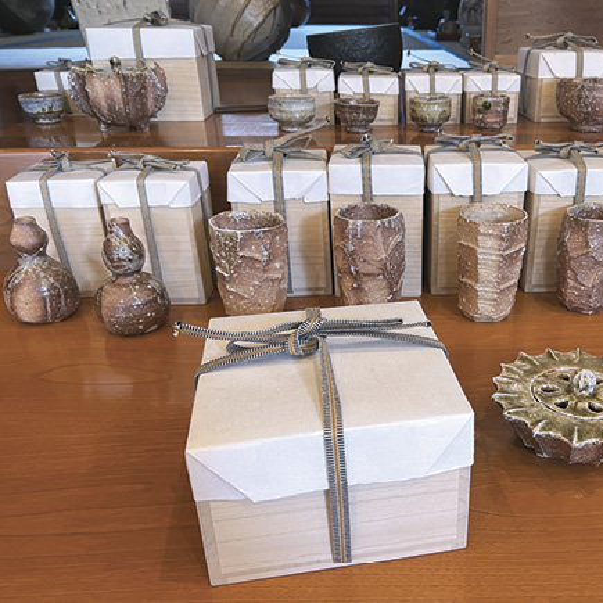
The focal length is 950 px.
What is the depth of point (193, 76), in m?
1.37
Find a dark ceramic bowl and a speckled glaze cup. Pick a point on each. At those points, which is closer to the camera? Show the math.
Dark ceramic bowl: pixel (359, 46), depth ≈ 166.4 cm
Speckled glaze cup: pixel (592, 101), depth ≈ 129.6 cm
Compare the depths: 129.6 < 166.4
Closer: speckled glaze cup
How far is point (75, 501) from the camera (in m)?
0.83
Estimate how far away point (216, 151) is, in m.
1.19
